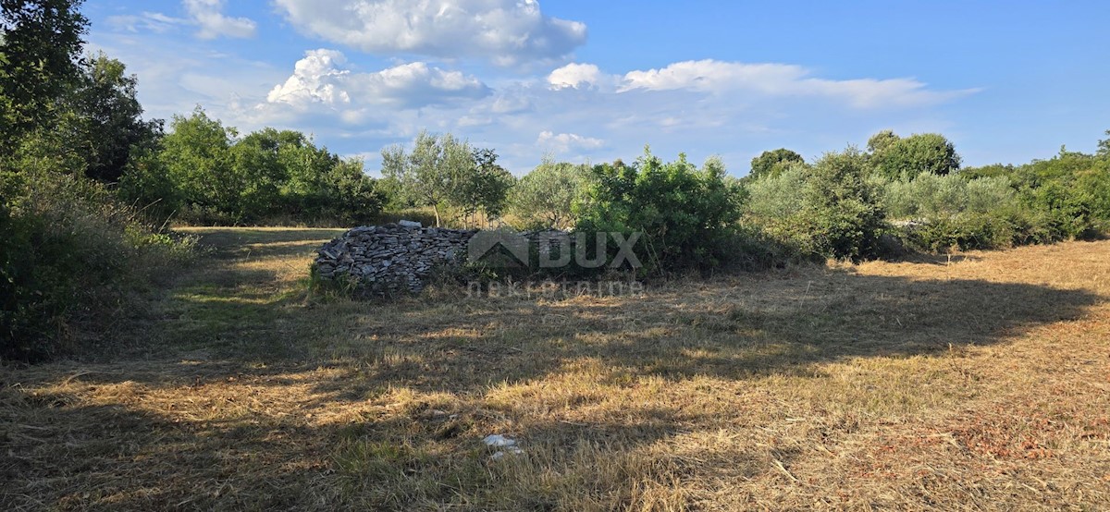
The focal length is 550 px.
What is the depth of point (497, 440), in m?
3.572
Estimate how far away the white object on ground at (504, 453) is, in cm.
336.5
